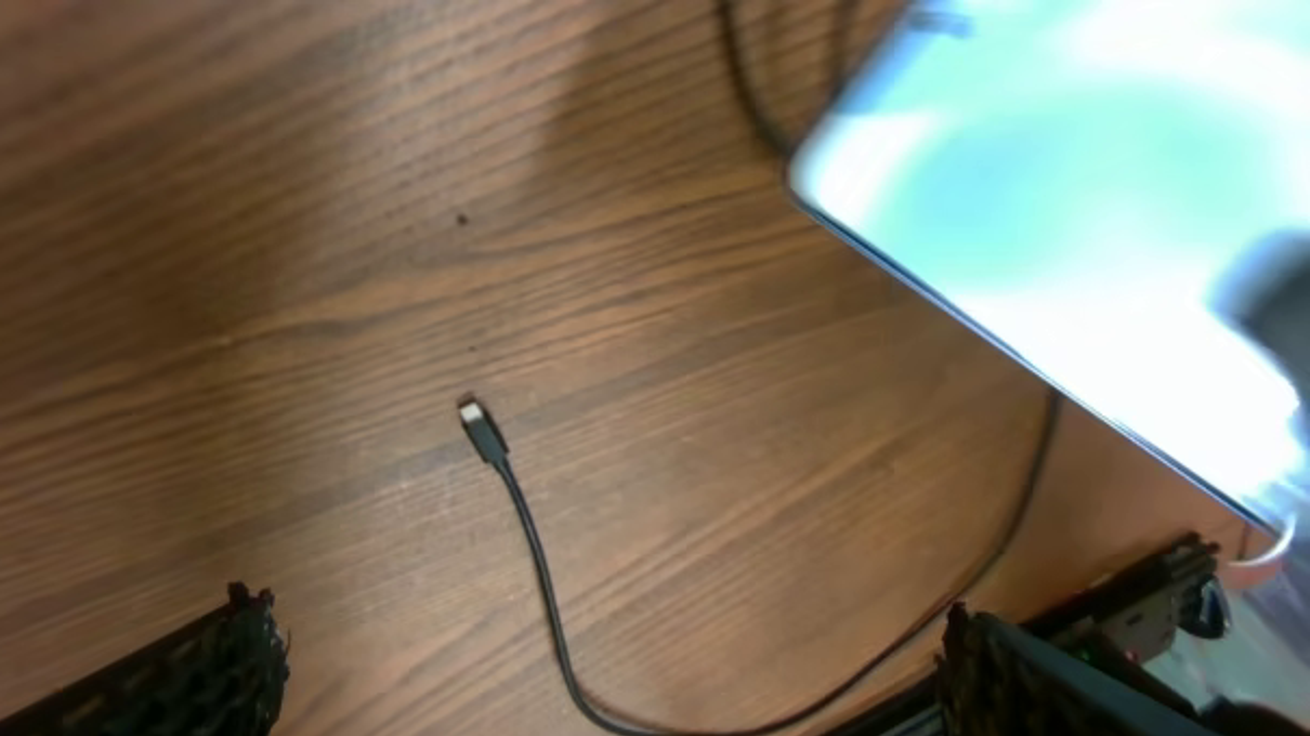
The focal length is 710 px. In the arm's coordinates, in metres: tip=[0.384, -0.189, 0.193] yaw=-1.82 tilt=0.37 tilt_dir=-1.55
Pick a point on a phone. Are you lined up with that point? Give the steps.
Phone: at (1053, 159)
Where the gripper would land: (434, 305)
Gap right in the picture ≈ 0.093 m
Gap up in the picture ≈ 0.060 m
Picture right, in the arm's axes = (cos(yaw), sin(yaw)) = (cos(-1.82), sin(-1.82)) = (-0.247, -0.969)
Picture up, in the arm's axes = (-sin(yaw), cos(yaw)) = (0.969, -0.247)
Move = gap right * picture right + gap up * picture up = 0.093 * (-0.247, -0.969) + 0.060 * (0.969, -0.247) = (0.035, -0.105) m
Goal = tip + move = (0.384, -0.189) + (0.035, -0.105) = (0.419, -0.294) m
Distance to move = sqrt(0.035^2 + (-0.105)^2) = 0.111 m
Lined up (within 0.02 m)? 0.111 >= 0.02, so no
